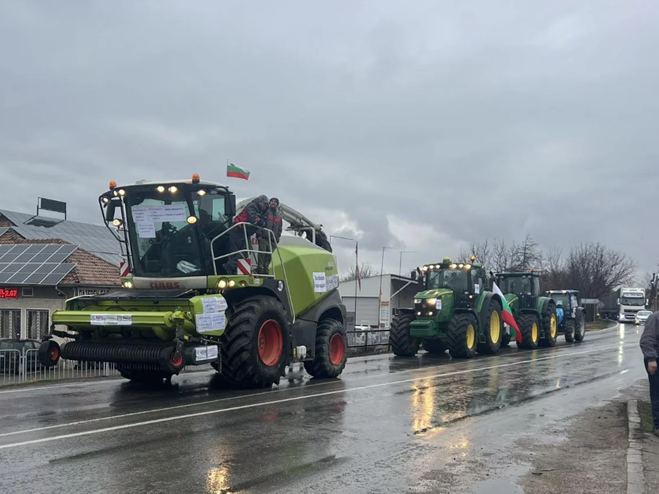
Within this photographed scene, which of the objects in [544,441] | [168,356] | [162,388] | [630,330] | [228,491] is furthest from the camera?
[630,330]

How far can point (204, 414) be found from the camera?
9.84 meters

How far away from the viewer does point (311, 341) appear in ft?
48.5

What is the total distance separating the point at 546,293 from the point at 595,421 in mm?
23972

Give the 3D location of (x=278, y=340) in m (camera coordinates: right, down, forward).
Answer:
(-0.93, 1.69, 13.36)

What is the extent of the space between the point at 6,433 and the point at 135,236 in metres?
5.61

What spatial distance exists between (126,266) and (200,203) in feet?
6.51

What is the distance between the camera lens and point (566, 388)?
14.5 meters

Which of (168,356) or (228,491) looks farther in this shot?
(168,356)

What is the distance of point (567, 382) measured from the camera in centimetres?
1577

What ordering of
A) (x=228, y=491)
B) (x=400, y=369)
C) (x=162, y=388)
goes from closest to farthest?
(x=228, y=491) < (x=162, y=388) < (x=400, y=369)

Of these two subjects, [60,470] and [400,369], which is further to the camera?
[400,369]

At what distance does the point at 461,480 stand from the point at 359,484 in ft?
3.18

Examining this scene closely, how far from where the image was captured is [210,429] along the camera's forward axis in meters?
8.69

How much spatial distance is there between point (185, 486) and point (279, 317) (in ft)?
23.3

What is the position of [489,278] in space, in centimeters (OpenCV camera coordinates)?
(524, 105, 2499)

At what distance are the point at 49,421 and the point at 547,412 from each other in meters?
7.05

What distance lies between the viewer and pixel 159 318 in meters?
11.2

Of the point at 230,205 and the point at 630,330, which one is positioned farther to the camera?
the point at 630,330

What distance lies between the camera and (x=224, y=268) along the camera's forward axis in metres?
12.9

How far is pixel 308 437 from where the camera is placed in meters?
8.47

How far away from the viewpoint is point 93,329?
12048mm

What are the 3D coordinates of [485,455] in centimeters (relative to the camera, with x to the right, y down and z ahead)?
(163, 219, 792)
